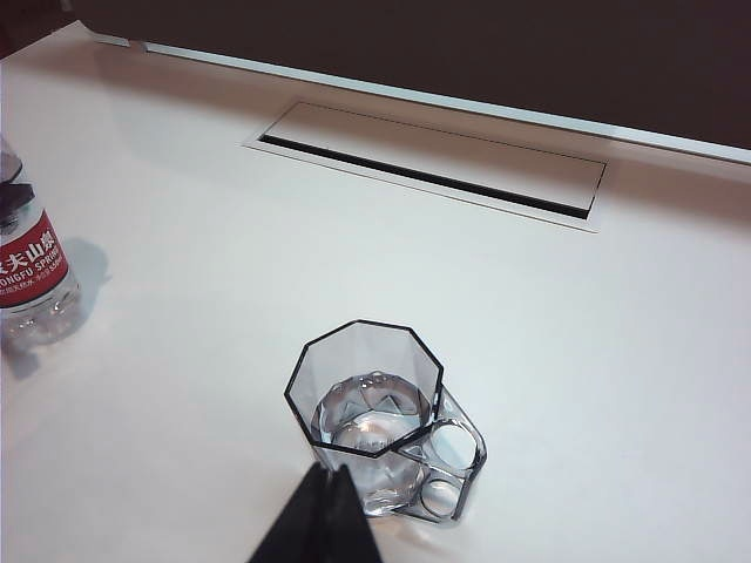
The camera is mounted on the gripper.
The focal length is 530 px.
**Question:** Working leftmost-first in the camera view, which should be grasped before the other, the bottle @ <40, 293> or the mug?
**Answer:** The bottle

**Question:** Suppose a straight sweep across the picture passes the mug and then the bottle @ <40, 293>. Does it end on the left or right side?
**Answer:** Left

